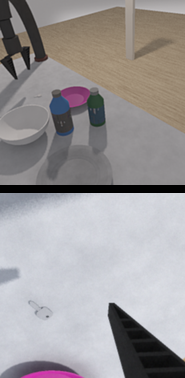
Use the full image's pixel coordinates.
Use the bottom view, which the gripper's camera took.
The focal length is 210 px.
closest to lens, the key at (42, 311) or the spot at pixel (22, 207): spot at pixel (22, 207)
the spot at pixel (34, 211) range from camera (centimetres): 21.4
the spot at pixel (10, 314) camera range (centimetres): 27.6
farther item, the spot at pixel (133, 268) vs the spot at pixel (38, 217): spot at pixel (133, 268)
camera-nearest of the spot at pixel (92, 343) and the spot at pixel (115, 208): spot at pixel (115, 208)
